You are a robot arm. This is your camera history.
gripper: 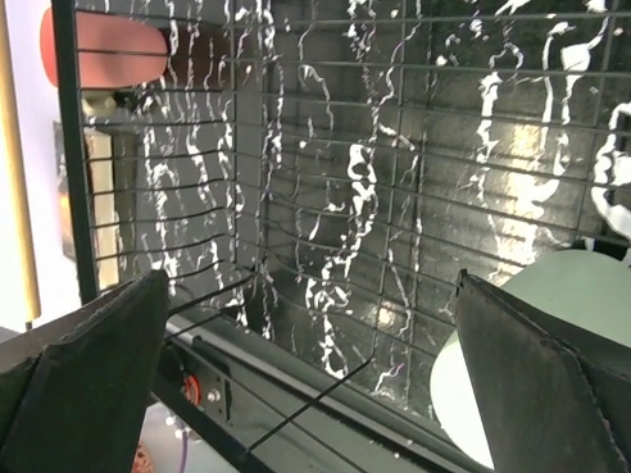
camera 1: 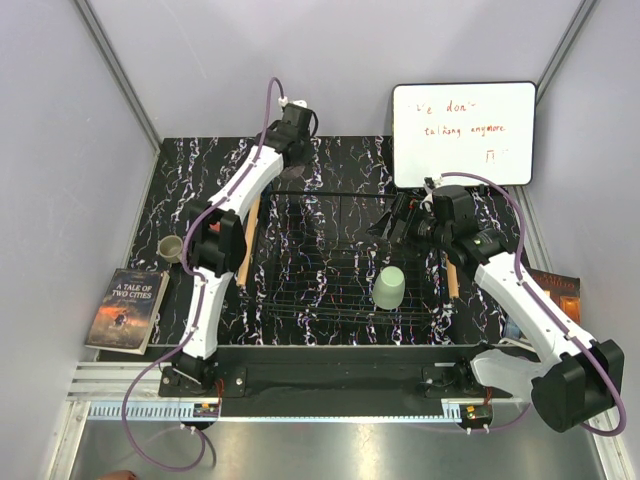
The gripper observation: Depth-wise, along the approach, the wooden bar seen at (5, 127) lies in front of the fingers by 17.9 centimeters.
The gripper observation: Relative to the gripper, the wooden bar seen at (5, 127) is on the left.
